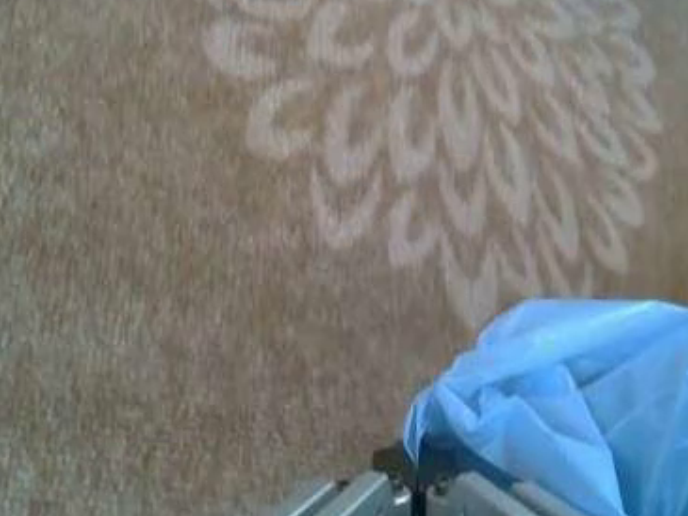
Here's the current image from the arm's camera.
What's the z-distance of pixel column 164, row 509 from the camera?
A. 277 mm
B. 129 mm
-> A. 277 mm
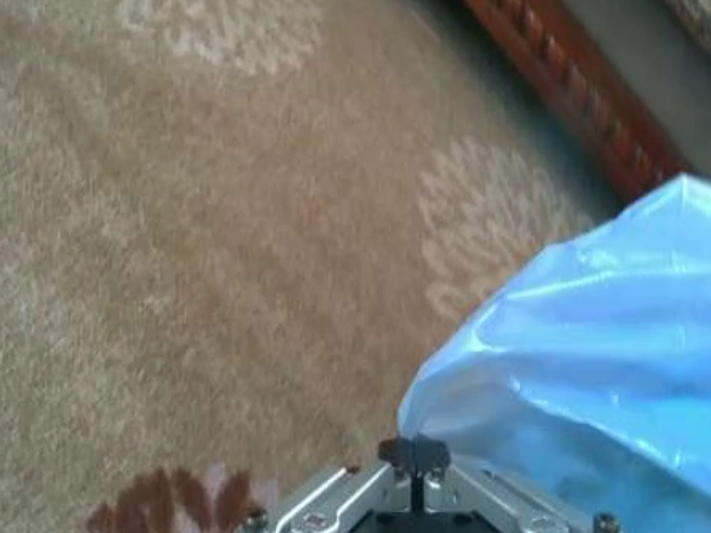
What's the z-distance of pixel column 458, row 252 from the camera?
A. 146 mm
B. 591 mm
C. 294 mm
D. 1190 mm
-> B. 591 mm
